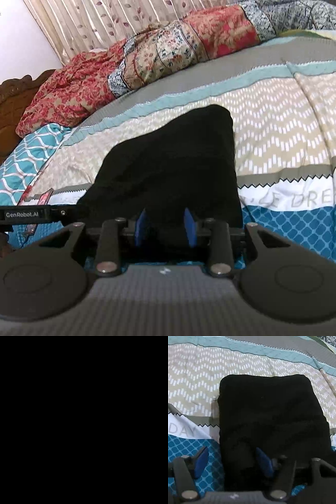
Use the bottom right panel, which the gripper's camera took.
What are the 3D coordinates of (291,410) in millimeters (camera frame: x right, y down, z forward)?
(58, -13, 217)

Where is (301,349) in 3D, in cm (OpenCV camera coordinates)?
(22.1, -29.6, 56.7)

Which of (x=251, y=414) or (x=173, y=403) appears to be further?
(x=173, y=403)

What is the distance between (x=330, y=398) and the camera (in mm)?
388

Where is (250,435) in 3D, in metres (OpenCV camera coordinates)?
(-0.002, 0.017, 0.170)

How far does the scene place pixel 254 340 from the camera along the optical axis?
49.7cm

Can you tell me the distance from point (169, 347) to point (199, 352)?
9.6cm

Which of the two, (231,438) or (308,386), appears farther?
(308,386)

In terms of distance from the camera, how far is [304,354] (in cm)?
53.1

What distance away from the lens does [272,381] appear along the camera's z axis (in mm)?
250

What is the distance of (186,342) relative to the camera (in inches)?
14.84

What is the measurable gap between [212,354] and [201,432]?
0.247m

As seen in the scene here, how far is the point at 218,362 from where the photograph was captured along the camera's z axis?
35.4cm

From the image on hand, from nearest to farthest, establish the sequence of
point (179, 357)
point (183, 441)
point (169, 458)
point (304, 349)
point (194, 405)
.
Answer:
point (169, 458) → point (183, 441) → point (194, 405) → point (179, 357) → point (304, 349)

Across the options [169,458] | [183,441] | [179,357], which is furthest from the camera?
[179,357]

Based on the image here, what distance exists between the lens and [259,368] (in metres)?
0.389

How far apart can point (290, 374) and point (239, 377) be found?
234 millimetres

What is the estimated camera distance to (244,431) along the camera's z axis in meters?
0.173

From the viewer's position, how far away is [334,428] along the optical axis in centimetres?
31.6

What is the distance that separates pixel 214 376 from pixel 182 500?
297mm

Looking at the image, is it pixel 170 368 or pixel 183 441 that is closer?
pixel 183 441

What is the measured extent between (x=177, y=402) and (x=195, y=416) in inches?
1.74

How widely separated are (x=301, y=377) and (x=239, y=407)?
16.2cm
